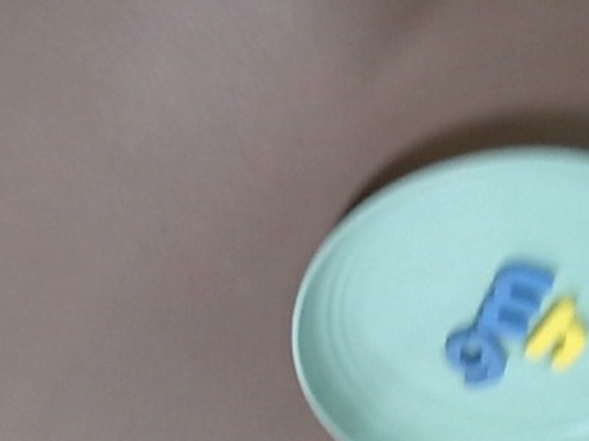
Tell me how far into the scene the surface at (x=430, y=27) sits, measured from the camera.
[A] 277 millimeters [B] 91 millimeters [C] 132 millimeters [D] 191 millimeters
A
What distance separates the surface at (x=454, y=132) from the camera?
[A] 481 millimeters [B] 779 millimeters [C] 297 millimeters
C
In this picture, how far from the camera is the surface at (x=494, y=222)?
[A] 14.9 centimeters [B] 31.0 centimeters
B
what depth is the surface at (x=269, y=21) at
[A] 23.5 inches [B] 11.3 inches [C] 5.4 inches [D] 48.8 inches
B
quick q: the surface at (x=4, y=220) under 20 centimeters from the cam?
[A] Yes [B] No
B
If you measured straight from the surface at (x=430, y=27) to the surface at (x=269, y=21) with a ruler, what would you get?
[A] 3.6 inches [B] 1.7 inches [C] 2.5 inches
C
